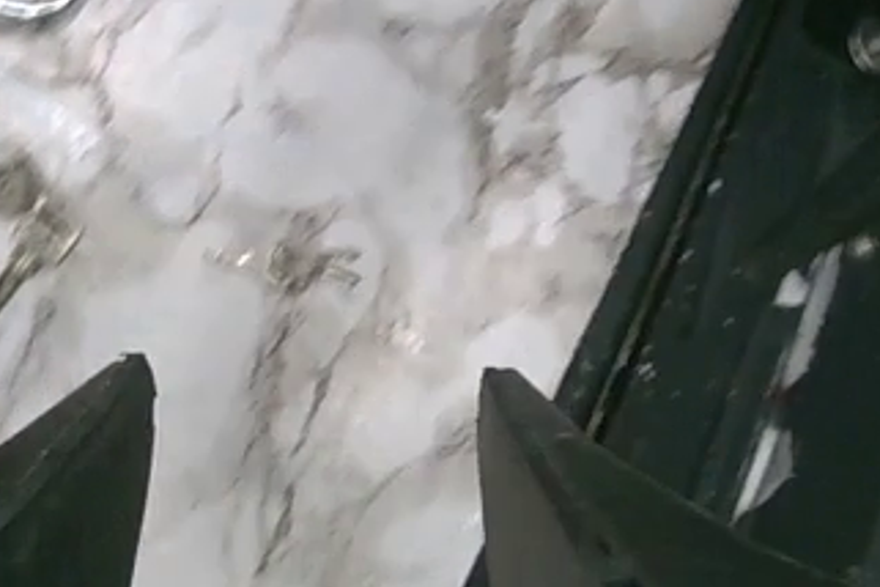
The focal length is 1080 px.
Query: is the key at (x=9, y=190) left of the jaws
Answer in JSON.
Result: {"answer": true}
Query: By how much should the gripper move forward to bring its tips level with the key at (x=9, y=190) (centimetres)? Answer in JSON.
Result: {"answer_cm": 16.3}
